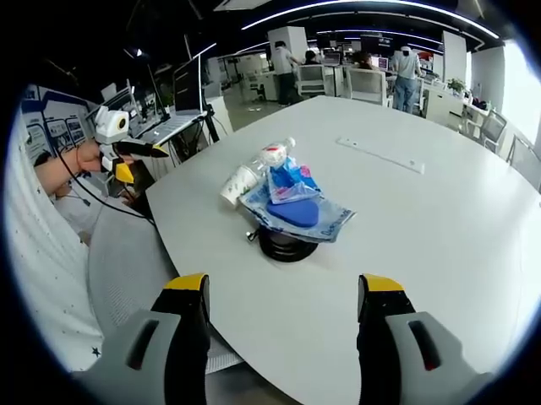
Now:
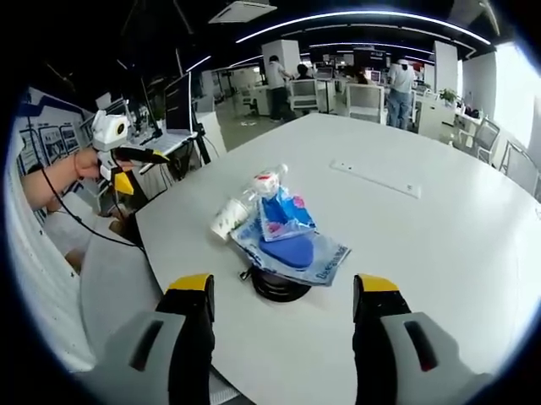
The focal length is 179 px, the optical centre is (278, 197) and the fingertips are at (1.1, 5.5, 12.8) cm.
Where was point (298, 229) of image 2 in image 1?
[304, 192]
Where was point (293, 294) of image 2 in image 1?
[300, 253]
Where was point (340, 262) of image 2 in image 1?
[344, 222]
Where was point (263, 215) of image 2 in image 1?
[271, 182]
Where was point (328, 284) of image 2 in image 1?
[332, 240]
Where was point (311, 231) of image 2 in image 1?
[317, 195]
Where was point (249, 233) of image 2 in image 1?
[258, 198]
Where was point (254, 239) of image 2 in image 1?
[262, 203]
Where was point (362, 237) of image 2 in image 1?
[365, 204]
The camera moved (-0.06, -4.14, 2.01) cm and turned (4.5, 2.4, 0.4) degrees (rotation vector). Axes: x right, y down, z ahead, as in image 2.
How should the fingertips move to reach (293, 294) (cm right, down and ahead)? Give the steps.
In image 1: (300, 253)
Lens distortion: too large to triangulate
Depth by eye ≈ 25.8 cm
Right of the camera ≈ 2.5 cm
Down from the camera ≈ 15.6 cm
Offset = (right, down, depth) - fingertips = (2.5, 15.6, 25.8) - (1.1, 5.5, 12.8) = (1.4, 10.1, 13.0) cm
Between the fingers? no
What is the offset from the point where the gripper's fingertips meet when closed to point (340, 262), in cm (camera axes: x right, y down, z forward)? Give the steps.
In image 1: (344, 222)
Lens distortion: too large to triangulate
Depth by eye ≈ 25.2 cm
Right of the camera ≈ 9.6 cm
Down from the camera ≈ 10.1 cm
Offset = (right, down, depth) - fingertips = (9.6, 10.1, 25.2) - (1.1, 5.5, 12.8) = (8.5, 4.6, 12.4) cm
Between the fingers? no
